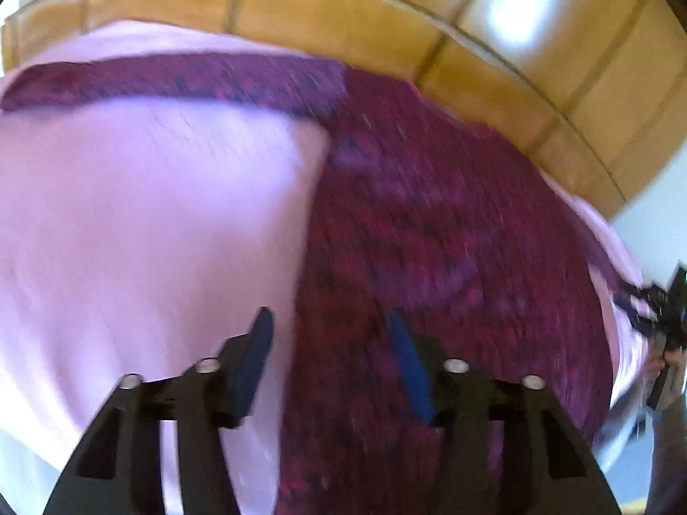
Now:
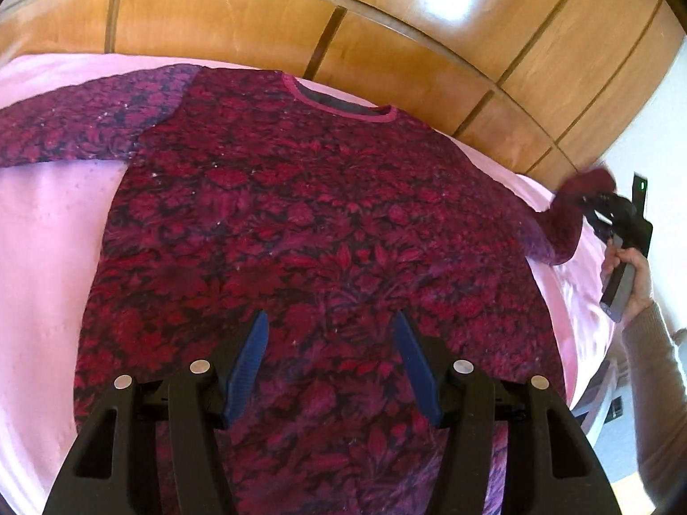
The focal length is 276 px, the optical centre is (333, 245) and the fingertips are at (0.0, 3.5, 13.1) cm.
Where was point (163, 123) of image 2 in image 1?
[346, 103]
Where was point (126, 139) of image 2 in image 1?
[322, 105]
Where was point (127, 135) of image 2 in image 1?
[320, 102]
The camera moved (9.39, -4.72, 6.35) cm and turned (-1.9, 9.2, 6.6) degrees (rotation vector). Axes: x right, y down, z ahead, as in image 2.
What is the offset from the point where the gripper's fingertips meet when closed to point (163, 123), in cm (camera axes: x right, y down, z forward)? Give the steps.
Match in image 1: (346, 103)
Lens distortion: too large to triangulate
Depth by eye ≈ 17.6 cm
Right of the camera ≈ -13.9 cm
Down from the camera ≈ -9.9 cm
From the fingertips = (right, down, depth) - fingertips = (-13.9, -9.9, 17.6) - (0.0, 3.5, 13.1) = (-13.9, -13.4, 4.5) cm
Is that point where the fingertips would close? no
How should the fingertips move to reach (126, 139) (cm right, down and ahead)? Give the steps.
Match in image 1: (322, 105)
Lens distortion: too large to triangulate
Depth by eye ≈ 15.2 cm
Right of the camera ≈ -15.6 cm
Down from the camera ≈ -8.0 cm
From the fingertips = (right, down, depth) - fingertips = (-15.6, -8.0, 15.2) - (0.0, 3.5, 13.1) = (-15.6, -11.5, 2.1) cm
Is that point where the fingertips would close? no
